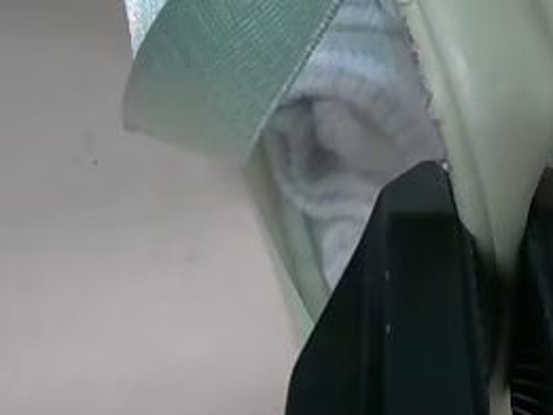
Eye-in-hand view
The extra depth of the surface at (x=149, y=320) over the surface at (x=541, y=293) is 15.3 centimetres.
